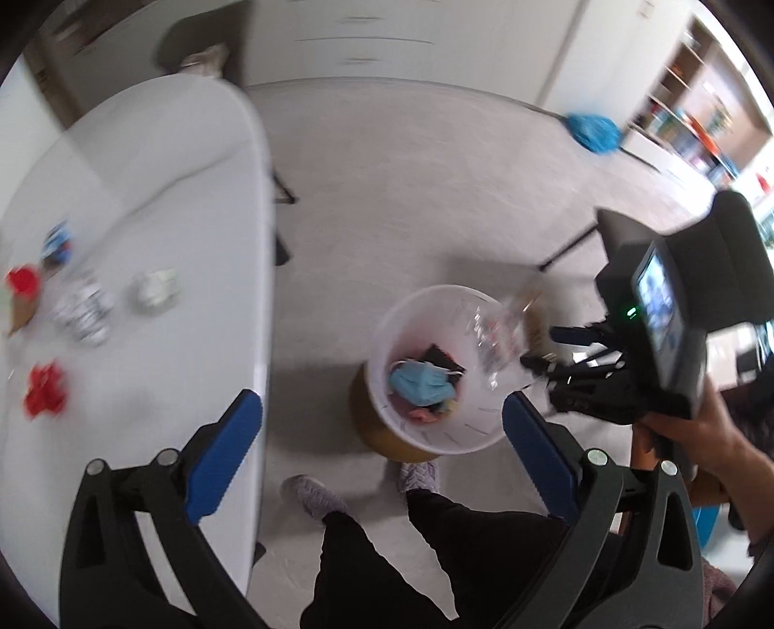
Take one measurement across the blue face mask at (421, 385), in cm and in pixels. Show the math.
True size ≈ 9.8 cm
Opposite edges: (414, 360), (428, 406)
Size in the image = √((428 − 414)² + (406 − 360)²) = 48 px
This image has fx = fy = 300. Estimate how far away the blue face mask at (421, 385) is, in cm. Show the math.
Depth = focal length × true size / size in the image = 300 × 9.8 / 48 = 61.2 cm
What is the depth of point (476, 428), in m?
0.451
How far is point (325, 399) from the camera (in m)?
0.903
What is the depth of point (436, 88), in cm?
146.9
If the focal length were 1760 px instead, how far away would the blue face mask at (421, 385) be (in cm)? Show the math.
Depth = focal length × true size / size in the image = 1760 × 9.8 / 48 = 359.3 cm
